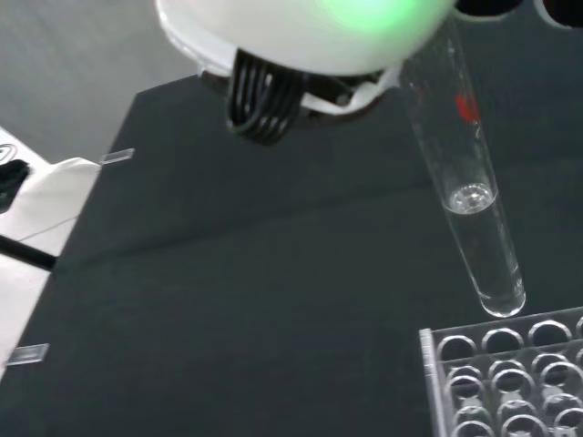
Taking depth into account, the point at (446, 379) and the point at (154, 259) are 319 millimeters apart.
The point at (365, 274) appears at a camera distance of 450 millimeters.
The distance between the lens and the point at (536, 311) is 379 millimeters.
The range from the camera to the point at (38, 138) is 1940 millimeters.
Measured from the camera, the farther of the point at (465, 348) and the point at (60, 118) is the point at (60, 118).
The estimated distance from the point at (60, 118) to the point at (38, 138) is 144 millimeters.
